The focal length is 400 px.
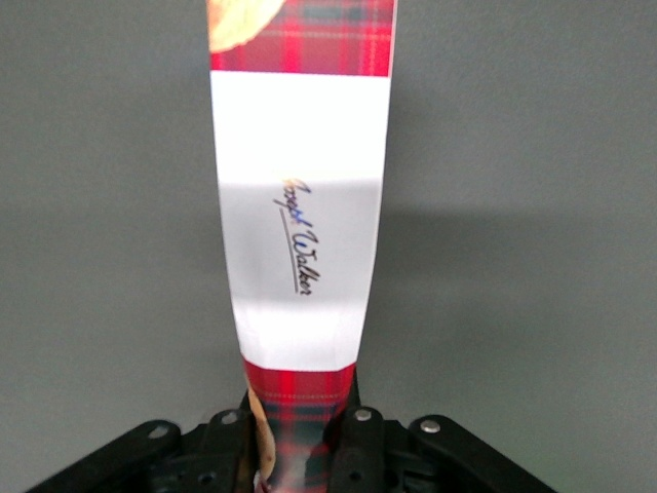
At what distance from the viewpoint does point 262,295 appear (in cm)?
10.2

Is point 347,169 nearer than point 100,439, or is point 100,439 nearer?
point 347,169

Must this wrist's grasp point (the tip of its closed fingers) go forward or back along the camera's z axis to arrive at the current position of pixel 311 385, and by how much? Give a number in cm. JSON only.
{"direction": "back", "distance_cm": 5.3}

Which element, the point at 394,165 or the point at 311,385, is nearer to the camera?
the point at 311,385

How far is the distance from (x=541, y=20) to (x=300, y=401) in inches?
6.52

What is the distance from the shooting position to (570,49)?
0.157 metres

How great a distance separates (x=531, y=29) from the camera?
155 mm

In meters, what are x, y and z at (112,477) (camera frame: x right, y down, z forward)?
(-0.051, 0.053, 0.093)

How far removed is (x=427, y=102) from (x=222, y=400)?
0.630ft

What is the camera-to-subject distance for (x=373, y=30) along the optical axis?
3.17 inches

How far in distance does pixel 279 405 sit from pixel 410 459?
1.50 inches

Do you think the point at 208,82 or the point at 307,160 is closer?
the point at 307,160

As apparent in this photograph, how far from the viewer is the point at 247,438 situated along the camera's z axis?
0.113 m

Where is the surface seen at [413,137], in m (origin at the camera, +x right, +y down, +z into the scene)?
(0.035, -0.050, 0.172)

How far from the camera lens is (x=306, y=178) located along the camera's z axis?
9.1 cm

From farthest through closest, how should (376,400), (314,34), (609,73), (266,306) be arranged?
(376,400) > (609,73) > (266,306) > (314,34)

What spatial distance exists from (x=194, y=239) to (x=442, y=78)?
0.443ft

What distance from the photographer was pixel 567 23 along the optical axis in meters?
0.154

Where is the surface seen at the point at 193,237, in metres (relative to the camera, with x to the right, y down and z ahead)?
(-0.068, -0.007, 0.196)

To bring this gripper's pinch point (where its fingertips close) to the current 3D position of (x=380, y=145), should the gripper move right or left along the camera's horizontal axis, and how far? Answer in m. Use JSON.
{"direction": "right", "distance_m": 0.023}

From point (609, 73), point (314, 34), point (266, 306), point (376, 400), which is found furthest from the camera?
point (376, 400)

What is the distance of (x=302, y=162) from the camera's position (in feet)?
0.295

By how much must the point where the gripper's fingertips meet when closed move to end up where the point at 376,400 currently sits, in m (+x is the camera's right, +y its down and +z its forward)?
(0.037, 0.031, 0.059)

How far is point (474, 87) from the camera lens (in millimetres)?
164

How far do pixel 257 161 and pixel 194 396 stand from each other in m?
0.186

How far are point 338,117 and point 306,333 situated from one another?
55mm

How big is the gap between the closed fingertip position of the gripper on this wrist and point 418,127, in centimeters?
11.7
